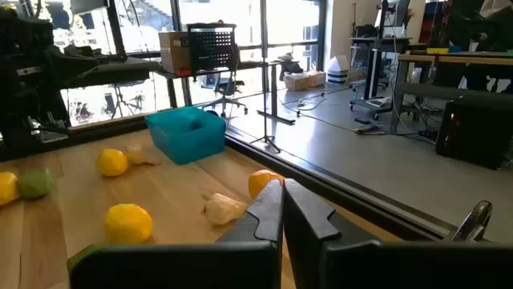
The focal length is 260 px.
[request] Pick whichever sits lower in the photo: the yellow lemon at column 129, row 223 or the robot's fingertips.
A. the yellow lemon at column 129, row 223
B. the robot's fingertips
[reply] A. the yellow lemon at column 129, row 223
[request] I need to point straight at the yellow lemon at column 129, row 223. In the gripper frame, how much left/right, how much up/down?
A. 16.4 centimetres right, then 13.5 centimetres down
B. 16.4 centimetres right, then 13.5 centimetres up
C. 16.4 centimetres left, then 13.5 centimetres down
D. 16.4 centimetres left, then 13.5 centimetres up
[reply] C. 16.4 centimetres left, then 13.5 centimetres down
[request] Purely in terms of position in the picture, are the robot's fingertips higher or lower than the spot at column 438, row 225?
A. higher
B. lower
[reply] A. higher
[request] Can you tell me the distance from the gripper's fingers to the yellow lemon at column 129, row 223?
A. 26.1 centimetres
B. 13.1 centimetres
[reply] A. 26.1 centimetres
